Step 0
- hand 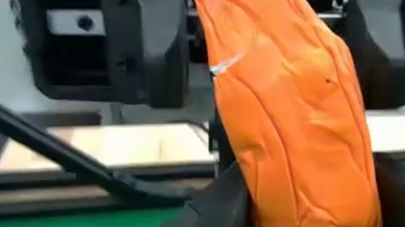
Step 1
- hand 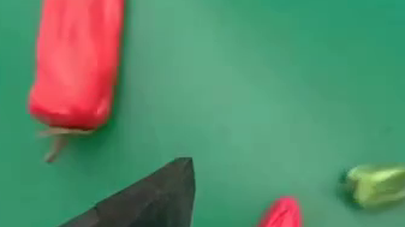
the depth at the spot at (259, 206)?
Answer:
0.225 m.
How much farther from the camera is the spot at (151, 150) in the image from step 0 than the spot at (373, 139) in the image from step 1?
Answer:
0.428 m.
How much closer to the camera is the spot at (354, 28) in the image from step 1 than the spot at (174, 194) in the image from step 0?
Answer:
0.317 m.
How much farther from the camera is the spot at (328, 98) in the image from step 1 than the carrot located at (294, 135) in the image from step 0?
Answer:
0.156 m.
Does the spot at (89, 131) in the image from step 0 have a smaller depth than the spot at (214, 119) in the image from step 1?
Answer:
No.
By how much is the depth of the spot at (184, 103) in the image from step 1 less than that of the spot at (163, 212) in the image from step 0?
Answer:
0.322 m.
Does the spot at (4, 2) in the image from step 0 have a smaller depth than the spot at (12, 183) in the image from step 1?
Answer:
No.
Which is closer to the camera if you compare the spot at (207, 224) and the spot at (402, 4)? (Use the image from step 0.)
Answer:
The spot at (207, 224).
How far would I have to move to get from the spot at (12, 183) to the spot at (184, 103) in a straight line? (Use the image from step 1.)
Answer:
0.105 m.
